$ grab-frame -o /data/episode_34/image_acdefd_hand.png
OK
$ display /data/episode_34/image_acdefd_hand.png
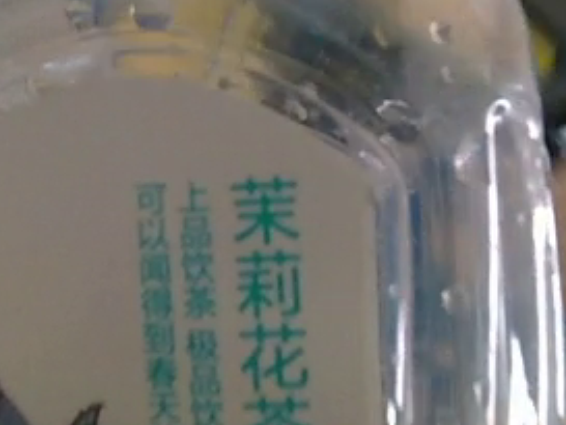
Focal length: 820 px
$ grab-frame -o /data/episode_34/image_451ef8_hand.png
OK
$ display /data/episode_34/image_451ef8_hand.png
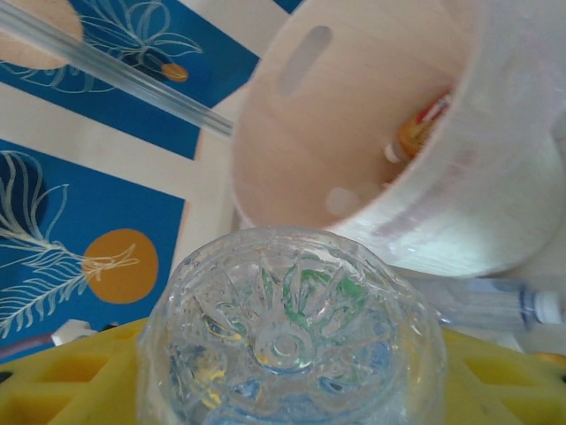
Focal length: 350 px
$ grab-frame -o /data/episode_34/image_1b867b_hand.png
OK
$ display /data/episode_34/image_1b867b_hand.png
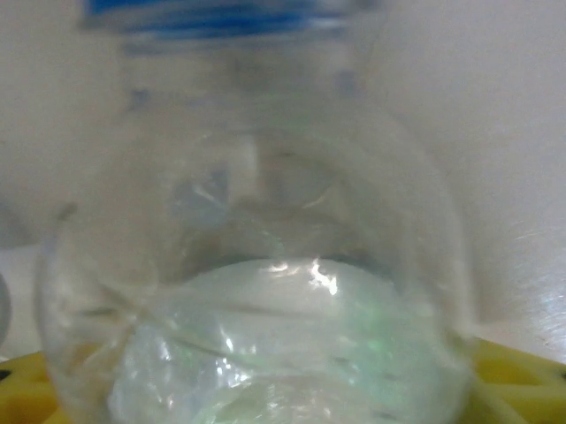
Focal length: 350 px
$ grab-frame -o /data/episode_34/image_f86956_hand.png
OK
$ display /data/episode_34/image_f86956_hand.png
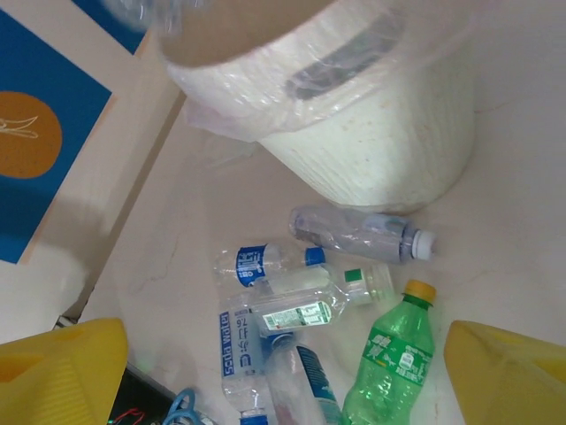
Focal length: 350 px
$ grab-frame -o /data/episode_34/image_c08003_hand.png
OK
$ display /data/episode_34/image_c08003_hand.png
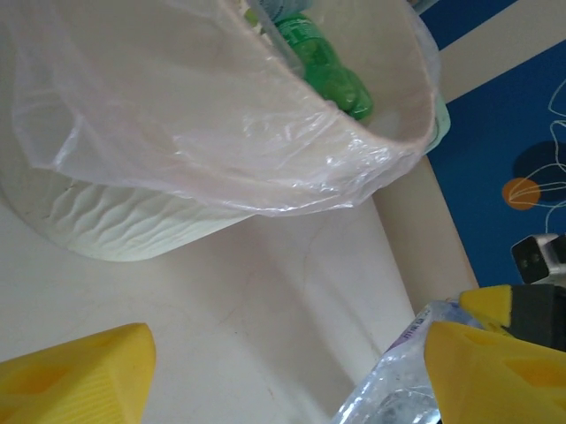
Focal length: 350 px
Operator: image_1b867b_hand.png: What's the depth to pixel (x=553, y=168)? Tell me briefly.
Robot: Close to 2.7 inches.
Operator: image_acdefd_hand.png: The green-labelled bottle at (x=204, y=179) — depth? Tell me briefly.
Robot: Depth: 2.2 inches.
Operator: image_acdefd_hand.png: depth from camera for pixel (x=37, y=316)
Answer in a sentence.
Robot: It's roughly 2.2 inches from the lens.
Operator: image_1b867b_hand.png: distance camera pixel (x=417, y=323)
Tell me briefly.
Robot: About 3.4 inches from the camera.
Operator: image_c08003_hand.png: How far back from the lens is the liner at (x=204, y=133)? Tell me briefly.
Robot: Maybe 5.6 inches.
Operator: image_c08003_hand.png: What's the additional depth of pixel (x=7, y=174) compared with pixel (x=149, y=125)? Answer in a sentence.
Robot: That's about 5.5 inches.
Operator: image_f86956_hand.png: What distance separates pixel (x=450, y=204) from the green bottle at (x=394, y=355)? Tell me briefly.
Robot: Straight line: 7.7 inches.
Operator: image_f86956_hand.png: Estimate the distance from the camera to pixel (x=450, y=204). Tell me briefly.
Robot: Roughly 16.1 inches from the viewpoint.
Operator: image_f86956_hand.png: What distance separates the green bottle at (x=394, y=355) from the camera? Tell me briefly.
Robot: About 12.5 inches.
